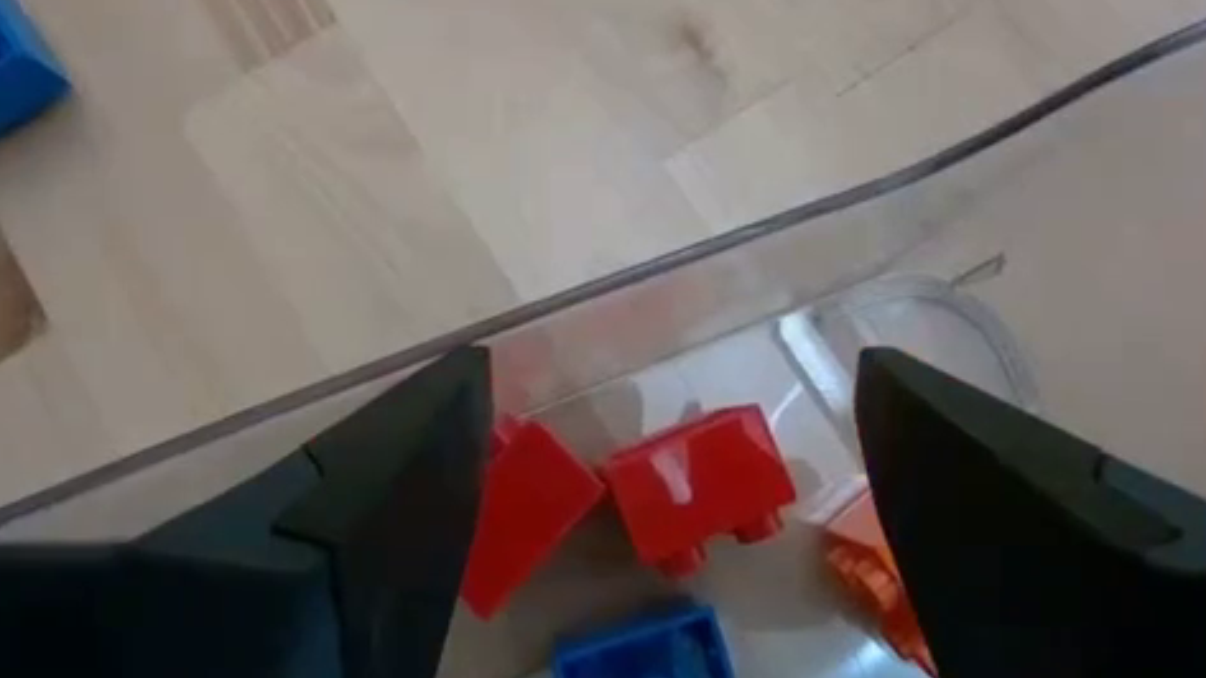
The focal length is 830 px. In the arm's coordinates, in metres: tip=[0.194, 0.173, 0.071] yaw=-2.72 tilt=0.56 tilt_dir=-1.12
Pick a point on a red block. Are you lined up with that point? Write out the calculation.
Red block: at (702, 485)
Going straight down, the gripper lands at: (648, 387)
Error right in the picture ≈ 0.009 m
Error up in the picture ≈ -0.019 m
Picture right, in the arm's axes = (cos(yaw), sin(yaw)) = (cos(-2.72), sin(-2.72)) = (-0.912, -0.409)
Picture up, in the arm's axes = (-sin(yaw), cos(yaw)) = (0.409, -0.912)
Move = error right × picture right + error up × picture up = 0.009 × (-0.912, -0.409) + (-0.019) × (0.409, -0.912) = (-0.016, 0.014) m
Goal = tip + move = (0.194, 0.173) + (-0.016, 0.014) = (0.178, 0.187) m
Length of the move = √((-0.016)² + 0.014²) = 0.021 m
Lined up (within 0.02 m)? 0.021 ≥ 0.02, so no
